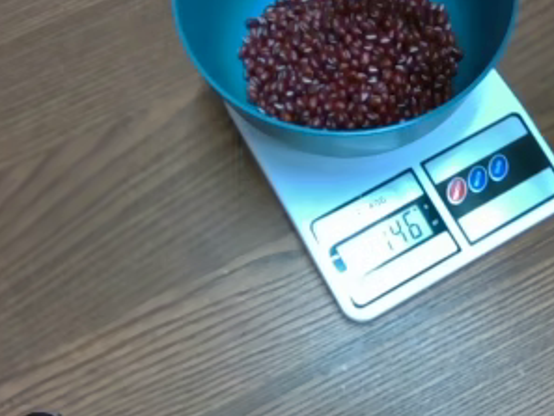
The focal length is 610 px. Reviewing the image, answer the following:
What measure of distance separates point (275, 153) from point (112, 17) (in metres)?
0.164

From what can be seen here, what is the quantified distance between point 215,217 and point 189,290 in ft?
0.152

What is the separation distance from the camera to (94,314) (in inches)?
14.30

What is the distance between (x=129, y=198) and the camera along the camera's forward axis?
38.6 centimetres

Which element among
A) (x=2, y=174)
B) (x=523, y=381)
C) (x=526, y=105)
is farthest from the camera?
(x=2, y=174)

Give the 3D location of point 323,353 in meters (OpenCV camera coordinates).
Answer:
(0.027, 0.082, 0.337)

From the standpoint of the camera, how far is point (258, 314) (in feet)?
1.147

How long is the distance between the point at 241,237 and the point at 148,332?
0.075 metres

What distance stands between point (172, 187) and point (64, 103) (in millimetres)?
96

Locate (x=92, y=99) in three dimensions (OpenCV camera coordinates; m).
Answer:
(-0.117, -0.069, 0.414)

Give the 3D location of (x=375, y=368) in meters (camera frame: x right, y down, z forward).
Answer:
(0.055, 0.089, 0.330)

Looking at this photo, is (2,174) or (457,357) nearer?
(457,357)

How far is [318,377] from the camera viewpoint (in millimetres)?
332

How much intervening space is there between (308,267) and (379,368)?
0.232ft

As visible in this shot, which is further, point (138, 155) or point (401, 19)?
point (138, 155)

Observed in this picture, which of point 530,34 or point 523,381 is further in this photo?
point 530,34

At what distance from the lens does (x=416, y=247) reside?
0.334 m

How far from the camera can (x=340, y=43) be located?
1.103 ft

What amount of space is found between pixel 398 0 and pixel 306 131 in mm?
125

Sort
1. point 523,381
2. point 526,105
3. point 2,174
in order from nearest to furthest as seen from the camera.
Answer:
point 523,381, point 526,105, point 2,174

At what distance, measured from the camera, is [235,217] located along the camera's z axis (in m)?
0.372

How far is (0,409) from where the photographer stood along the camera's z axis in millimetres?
351

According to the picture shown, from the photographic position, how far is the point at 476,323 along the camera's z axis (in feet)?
1.083
